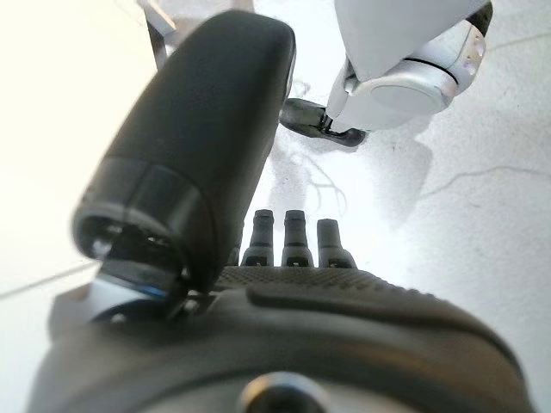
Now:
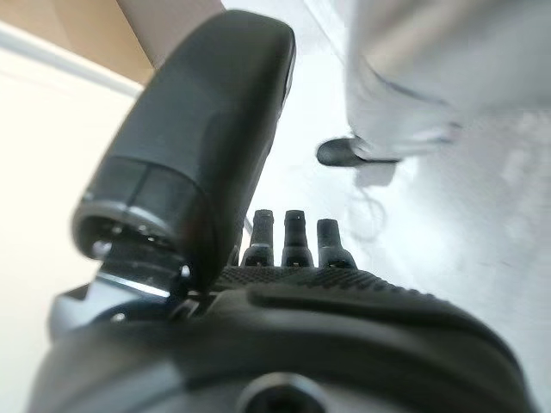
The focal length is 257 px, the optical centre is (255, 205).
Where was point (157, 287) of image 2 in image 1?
moved
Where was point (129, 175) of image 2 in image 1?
on the gripper
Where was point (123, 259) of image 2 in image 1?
on the gripper
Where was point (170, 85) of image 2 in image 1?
on the gripper
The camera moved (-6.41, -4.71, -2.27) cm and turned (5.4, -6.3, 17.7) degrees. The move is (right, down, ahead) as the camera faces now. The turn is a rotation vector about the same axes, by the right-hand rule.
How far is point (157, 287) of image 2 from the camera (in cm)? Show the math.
Same point in image 1: it moved, so can't triangulate
Estimated depth ≈ 5.4 cm
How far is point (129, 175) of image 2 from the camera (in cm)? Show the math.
Same point in image 1: it moves with the camera, so can't triangulate
Estimated depth ≈ 5.0 cm
